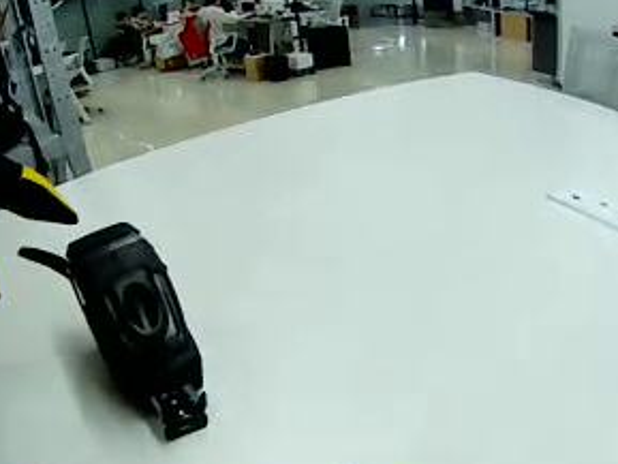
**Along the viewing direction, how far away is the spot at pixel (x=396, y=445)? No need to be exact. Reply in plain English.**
0.20 meters or so.

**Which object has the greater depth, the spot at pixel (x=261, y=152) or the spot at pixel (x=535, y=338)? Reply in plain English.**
The spot at pixel (x=261, y=152), I'd say.

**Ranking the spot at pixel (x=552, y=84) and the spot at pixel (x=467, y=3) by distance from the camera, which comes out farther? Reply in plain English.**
The spot at pixel (x=467, y=3) is further.

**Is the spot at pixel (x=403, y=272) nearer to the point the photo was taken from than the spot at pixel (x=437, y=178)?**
Yes

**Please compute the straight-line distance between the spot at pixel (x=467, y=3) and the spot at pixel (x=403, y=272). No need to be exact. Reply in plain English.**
Straight line: 7.09 meters.

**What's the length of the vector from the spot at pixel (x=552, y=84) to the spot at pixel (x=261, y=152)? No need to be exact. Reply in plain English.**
The distance is about 5.12 meters.

